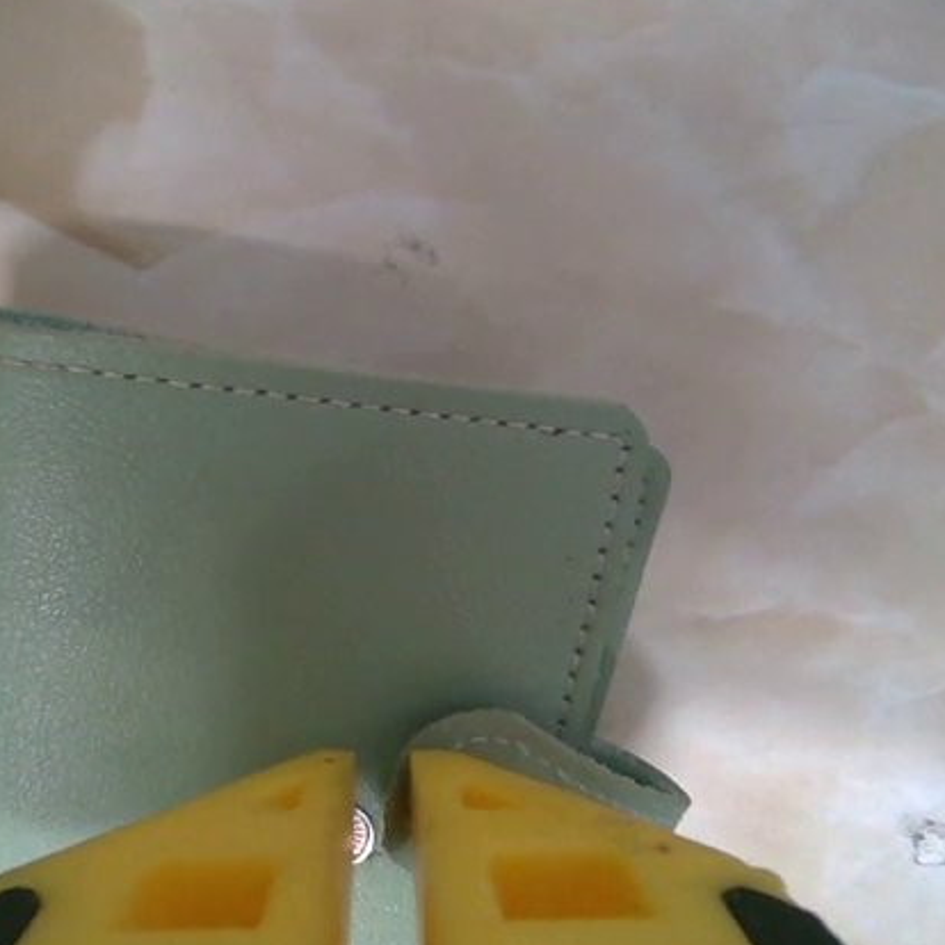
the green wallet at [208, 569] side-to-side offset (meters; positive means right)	-0.02
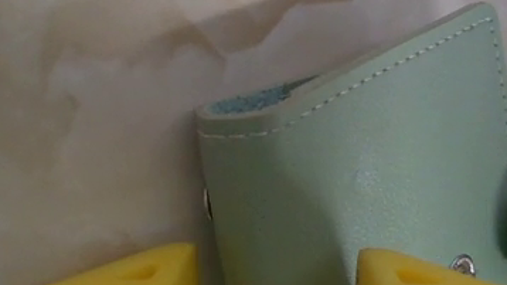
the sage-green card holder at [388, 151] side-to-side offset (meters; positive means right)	+0.02
